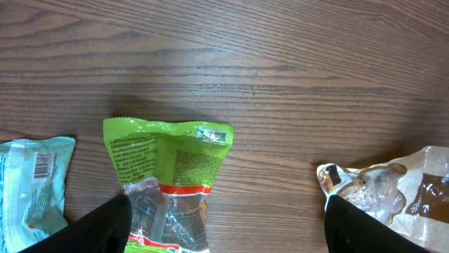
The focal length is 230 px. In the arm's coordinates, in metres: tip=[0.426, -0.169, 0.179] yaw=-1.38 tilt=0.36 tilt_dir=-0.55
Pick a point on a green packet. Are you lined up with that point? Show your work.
Green packet: at (167, 154)
Spot straight below the gripper: (187, 127)
Error right in the picture ≈ -0.023 m
Error up in the picture ≈ -0.025 m
Picture right, in the arm's axes = (cos(yaw), sin(yaw)) = (cos(-1.38), sin(-1.38)) = (0.190, -0.982)
Picture up, in the arm's axes = (-sin(yaw), cos(yaw)) = (0.982, 0.190)
Move = error right * picture right + error up * picture up = -0.023 * (0.190, -0.982) + (-0.025) * (0.982, 0.190) = (-0.029, 0.018) m
Target = tip + move = (0.426, -0.169) + (-0.029, 0.018) = (0.397, -0.151) m
Length of the move = sqrt((-0.029)^2 + 0.018^2) = 0.034 m
Lined up (within 0.02 m)? 0.034 >= 0.02, so no
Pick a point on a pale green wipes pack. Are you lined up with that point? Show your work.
Pale green wipes pack: at (35, 160)
Spot straight below the gripper: (187, 127)
Error right in the picture ≈ -0.149 m
Error up in the picture ≈ -0.025 m
Picture right, in the arm's axes = (cos(yaw), sin(yaw)) = (cos(-1.38), sin(-1.38)) = (0.190, -0.982)
Picture up, in the arm's axes = (-sin(yaw), cos(yaw)) = (0.982, 0.190)
Move = error right * picture right + error up * picture up = -0.149 * (0.190, -0.982) + (-0.025) * (0.982, 0.190) = (-0.053, 0.142) m
Target = tip + move = (0.426, -0.169) + (-0.053, 0.142) = (0.373, -0.027) m
Length of the move = sqrt((-0.053)^2 + 0.142^2) = 0.152 m
Lined up (within 0.02 m)? 0.152 >= 0.02, so no
